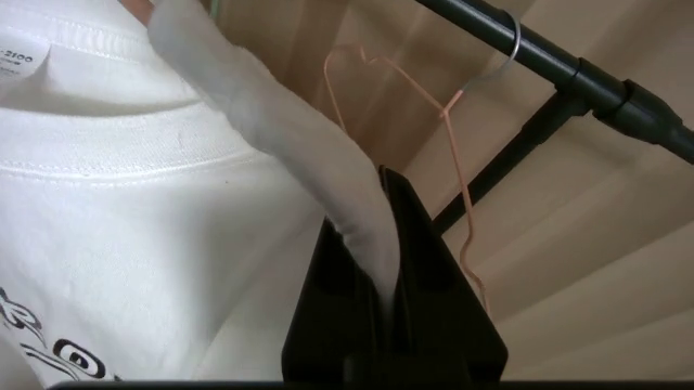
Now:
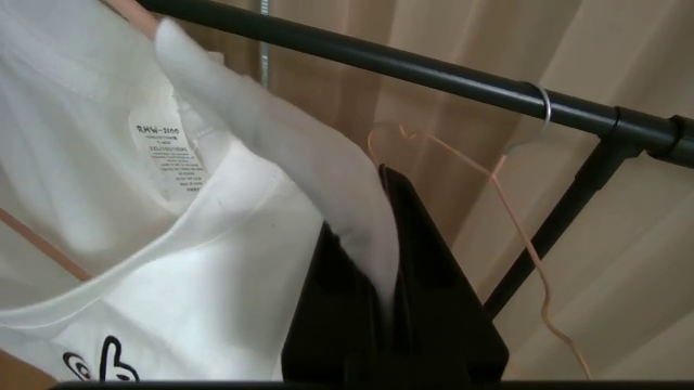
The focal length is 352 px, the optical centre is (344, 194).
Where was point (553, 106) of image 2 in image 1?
[522, 43]
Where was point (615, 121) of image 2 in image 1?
[575, 72]
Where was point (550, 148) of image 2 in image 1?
[501, 108]
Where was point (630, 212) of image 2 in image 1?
[554, 185]
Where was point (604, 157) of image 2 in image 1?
[554, 110]
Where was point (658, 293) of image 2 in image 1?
[555, 261]
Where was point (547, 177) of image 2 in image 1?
[491, 137]
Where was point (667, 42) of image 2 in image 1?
[633, 20]
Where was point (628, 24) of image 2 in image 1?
out of view
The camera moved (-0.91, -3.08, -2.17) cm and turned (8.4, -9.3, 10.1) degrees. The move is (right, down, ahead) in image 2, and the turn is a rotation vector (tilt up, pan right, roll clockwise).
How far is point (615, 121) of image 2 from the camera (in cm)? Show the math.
Match in image 1: (575, 72)
Lens distortion: small
Corrected for the turn = (575, 72) rotated by (-8.4, 9.3, -10.1) degrees = (628, 70)
Disparity in y = 70 − 121 = -51 px
Pixels from centre = 70 − 194 = -124 px
Depth = (focal length × move down − pixels from centre × move ahead) ÷ disparity = (352 × (-3.08) − (-124) × (-2.17)) ÷ (-51) = (-1084.16 − 269.08) ÷ (-51) = -1353.24 ÷ (-51) = 26.5 cm
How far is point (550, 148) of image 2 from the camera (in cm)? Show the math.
Match in image 1: (501, 108)
Lens distortion: small
Corrected for the turn = (501, 108) rotated by (-8.4, 9.3, -10.1) degrees = (554, 123)
Disparity in y = 123 − 148 = -25 px
Pixels from centre = 123 − 194 = -71 px
Depth = (focal length × move down − pixels from centre × move ahead) ÷ disparity = (352 × (-3.08) − (-71) × (-2.17)) ÷ (-25) = (-1084.16 − 154.07) ÷ (-25) = -1238.23 ÷ (-25) = 49.5 cm
